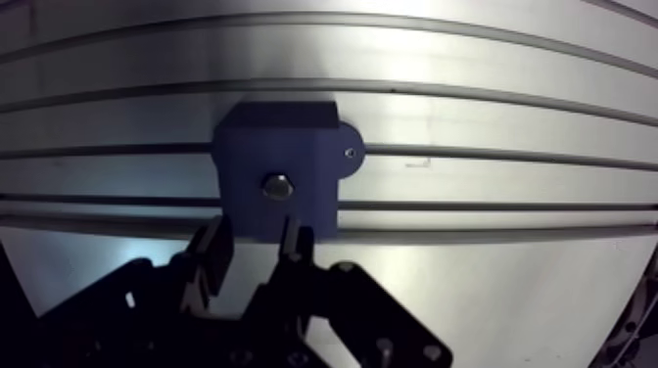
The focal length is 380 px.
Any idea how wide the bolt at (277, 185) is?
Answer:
1.9 cm
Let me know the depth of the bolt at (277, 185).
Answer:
22.7 cm
